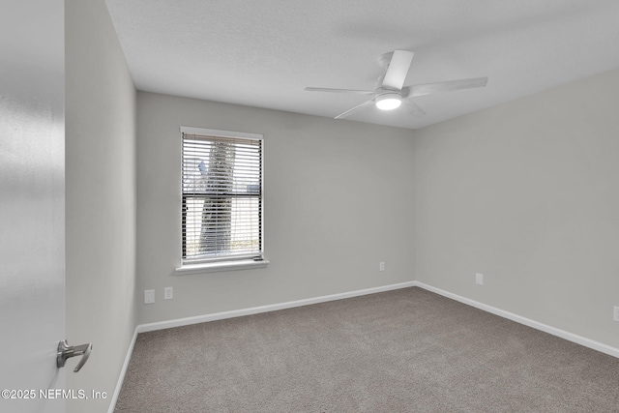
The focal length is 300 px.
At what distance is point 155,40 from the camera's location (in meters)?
2.05

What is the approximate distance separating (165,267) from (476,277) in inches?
142

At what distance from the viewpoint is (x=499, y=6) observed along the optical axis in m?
1.70

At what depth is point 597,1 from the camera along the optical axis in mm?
1662

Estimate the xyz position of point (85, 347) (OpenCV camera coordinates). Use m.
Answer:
(-0.60, 0.38, 0.80)

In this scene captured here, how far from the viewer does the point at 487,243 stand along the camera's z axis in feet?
11.6

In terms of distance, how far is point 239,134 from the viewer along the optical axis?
11.0ft

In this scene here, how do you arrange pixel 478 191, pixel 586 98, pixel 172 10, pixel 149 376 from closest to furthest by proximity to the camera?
pixel 172 10
pixel 149 376
pixel 586 98
pixel 478 191

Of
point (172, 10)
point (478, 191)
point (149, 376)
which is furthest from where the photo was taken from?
point (478, 191)

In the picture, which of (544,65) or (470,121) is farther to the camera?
(470,121)

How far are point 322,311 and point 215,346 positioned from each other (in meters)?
1.31

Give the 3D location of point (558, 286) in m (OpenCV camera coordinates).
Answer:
(2.42, 0.78, 2.90)

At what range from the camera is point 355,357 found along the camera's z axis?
251 cm

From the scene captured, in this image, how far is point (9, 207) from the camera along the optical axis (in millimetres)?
505

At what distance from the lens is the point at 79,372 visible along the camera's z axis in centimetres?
126

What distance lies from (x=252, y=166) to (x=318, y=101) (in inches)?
41.3

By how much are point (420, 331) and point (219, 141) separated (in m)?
2.91

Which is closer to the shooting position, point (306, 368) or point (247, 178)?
point (306, 368)

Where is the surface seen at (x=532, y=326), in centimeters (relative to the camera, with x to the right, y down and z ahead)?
(231, 124, 309)

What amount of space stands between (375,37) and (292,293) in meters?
2.86

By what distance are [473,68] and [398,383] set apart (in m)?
2.55

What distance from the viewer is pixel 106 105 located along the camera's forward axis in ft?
5.74

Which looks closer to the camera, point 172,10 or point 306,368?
point 172,10
